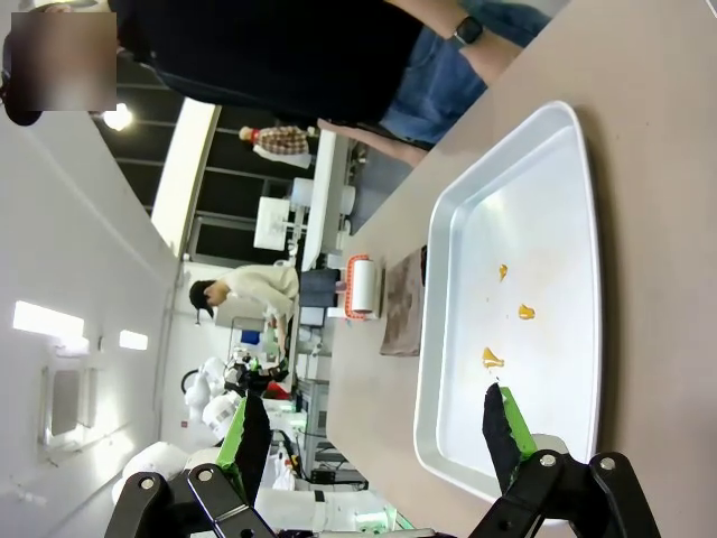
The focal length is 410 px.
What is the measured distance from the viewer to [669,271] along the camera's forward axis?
211 millimetres

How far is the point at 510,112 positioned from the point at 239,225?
5093 mm

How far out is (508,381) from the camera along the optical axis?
376mm

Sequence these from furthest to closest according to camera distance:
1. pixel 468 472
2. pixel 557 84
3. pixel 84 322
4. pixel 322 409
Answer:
pixel 84 322, pixel 322 409, pixel 468 472, pixel 557 84

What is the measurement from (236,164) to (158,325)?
2378mm

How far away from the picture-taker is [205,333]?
16.804ft

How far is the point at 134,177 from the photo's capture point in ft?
15.58

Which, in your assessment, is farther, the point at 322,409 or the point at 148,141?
the point at 148,141

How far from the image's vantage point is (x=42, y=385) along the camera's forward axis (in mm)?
2107

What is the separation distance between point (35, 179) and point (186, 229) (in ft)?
10.34

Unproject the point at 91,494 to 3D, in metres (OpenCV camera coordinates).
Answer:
(-2.334, 1.905, 2.660)

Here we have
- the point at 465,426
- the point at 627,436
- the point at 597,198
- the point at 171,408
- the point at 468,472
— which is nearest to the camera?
the point at 627,436

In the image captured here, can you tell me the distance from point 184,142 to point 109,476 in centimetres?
421.1

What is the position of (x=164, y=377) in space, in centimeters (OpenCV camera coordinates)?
(-253.3, 131.0, 482.3)

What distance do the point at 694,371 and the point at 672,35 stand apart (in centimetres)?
23.6

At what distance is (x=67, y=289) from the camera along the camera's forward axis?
8.123 ft

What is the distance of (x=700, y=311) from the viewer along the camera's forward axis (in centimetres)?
18.2

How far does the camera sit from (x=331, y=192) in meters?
2.08

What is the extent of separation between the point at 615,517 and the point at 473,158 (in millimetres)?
500

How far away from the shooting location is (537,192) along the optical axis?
37.0 centimetres

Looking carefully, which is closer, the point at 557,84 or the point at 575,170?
the point at 575,170

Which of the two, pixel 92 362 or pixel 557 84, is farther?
pixel 92 362

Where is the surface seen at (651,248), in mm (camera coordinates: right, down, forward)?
(200, -19, 229)
